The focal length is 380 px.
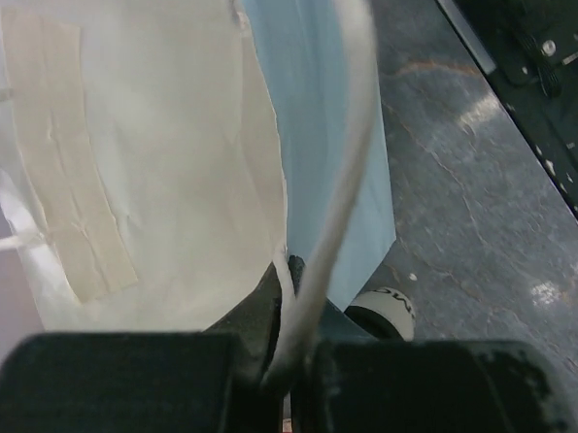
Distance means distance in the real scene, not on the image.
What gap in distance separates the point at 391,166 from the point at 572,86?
16.1 centimetres

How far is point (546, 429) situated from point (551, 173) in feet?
1.191

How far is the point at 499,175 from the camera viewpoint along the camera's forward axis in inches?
13.49

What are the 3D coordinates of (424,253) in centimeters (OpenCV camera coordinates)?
(13.7, 3.8, 38.4)

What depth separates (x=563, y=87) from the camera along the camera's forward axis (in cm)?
31.0

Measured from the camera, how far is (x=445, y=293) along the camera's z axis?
0.379m

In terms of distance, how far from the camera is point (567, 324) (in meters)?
0.332

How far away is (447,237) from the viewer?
1.217 feet

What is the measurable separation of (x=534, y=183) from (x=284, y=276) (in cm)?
30.4

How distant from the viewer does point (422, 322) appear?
39.3 centimetres

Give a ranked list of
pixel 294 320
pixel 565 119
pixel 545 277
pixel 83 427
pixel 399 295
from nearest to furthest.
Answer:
1. pixel 83 427
2. pixel 294 320
3. pixel 565 119
4. pixel 545 277
5. pixel 399 295

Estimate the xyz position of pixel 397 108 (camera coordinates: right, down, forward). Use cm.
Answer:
(10.8, -10.8, 37.8)

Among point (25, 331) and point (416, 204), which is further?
point (25, 331)

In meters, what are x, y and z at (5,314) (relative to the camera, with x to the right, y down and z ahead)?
(-0.461, 0.159, 0.616)

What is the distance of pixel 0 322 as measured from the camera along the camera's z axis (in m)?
0.606

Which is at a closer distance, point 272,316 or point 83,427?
point 83,427

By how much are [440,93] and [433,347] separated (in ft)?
1.219

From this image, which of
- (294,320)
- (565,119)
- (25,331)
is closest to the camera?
(294,320)

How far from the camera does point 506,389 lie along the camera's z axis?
0.031m

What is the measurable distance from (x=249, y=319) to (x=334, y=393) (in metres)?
0.058

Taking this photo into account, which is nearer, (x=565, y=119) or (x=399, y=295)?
(x=565, y=119)

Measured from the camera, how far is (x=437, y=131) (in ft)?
1.191

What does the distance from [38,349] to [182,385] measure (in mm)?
14
